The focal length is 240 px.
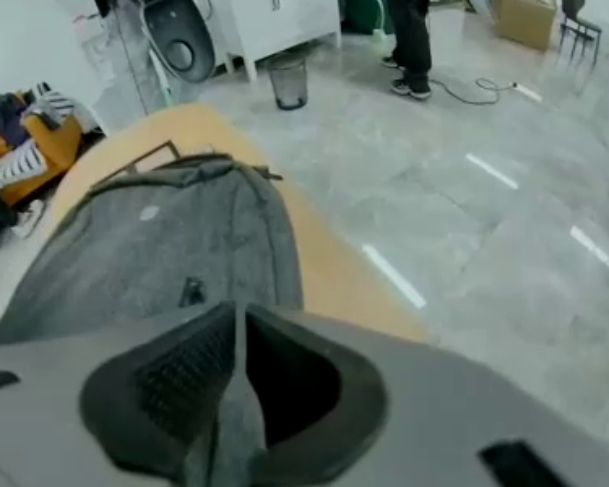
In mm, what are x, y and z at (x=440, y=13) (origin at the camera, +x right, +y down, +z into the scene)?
(1846, -2603, 2087)

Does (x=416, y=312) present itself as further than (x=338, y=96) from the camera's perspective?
No

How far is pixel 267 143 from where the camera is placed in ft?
3.52

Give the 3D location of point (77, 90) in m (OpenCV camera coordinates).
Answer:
(-1.556, -1.010, 1.018)

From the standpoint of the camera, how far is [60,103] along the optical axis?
2.955ft

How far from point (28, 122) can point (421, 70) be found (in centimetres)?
212.5

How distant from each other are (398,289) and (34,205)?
6.212 ft

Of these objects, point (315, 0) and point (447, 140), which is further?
point (315, 0)

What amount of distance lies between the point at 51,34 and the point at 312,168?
188.5cm

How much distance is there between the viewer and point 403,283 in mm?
697

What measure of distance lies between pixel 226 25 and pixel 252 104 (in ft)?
2.17

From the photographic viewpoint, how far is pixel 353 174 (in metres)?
0.92

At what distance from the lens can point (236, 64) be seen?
1643 mm

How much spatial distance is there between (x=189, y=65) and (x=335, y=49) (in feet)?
4.54

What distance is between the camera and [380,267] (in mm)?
726

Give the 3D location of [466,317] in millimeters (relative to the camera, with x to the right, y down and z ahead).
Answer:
(430, 206, 629)

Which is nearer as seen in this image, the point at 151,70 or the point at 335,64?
the point at 151,70

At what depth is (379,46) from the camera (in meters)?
1.57

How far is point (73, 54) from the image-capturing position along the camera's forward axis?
830 mm

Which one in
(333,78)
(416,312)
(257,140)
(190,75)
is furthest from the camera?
(333,78)

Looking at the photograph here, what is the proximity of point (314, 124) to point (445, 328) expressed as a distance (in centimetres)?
98.2

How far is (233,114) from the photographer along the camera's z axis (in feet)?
4.10

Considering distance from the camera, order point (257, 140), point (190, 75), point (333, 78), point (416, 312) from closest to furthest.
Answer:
1. point (416, 312)
2. point (190, 75)
3. point (257, 140)
4. point (333, 78)
